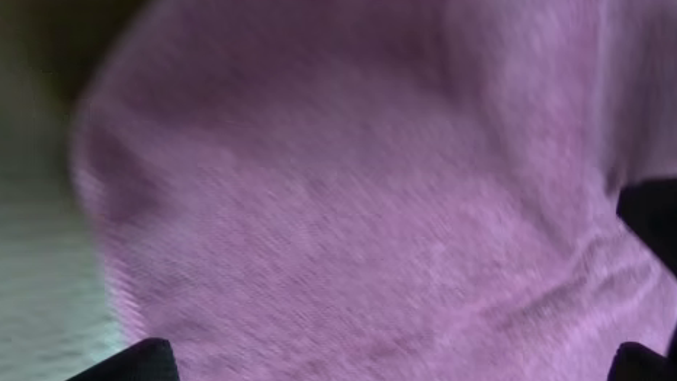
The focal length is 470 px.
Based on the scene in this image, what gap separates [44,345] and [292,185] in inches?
3.16

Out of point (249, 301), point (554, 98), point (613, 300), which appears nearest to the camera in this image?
point (249, 301)

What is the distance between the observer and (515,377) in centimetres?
20.1

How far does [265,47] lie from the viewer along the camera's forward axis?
13.7 cm

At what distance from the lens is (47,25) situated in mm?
120

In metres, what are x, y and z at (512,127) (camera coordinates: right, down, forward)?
(0.065, -0.024, 0.171)

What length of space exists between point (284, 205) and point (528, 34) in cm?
10.6

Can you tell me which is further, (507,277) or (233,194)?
(507,277)

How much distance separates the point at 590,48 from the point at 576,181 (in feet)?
0.174

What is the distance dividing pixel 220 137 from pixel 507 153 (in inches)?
4.07

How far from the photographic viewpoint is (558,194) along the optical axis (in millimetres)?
186

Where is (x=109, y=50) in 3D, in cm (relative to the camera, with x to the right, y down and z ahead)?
(-5.7, -3.5, 12.6)

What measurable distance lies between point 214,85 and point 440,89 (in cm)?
7.3

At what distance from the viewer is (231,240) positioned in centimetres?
14.6

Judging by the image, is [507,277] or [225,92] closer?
[225,92]

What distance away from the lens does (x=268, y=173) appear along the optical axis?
14.6 cm

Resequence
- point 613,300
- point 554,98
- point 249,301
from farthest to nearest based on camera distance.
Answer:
point 613,300, point 554,98, point 249,301

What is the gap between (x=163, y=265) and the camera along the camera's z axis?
0.463 ft

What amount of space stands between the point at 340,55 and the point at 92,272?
0.307 ft

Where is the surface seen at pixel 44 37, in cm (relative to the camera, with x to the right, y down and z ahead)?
(-7.0, -3.7, 12.1)

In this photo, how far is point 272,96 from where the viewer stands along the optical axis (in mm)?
141

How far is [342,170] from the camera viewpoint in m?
0.153

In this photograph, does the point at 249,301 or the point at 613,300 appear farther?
the point at 613,300
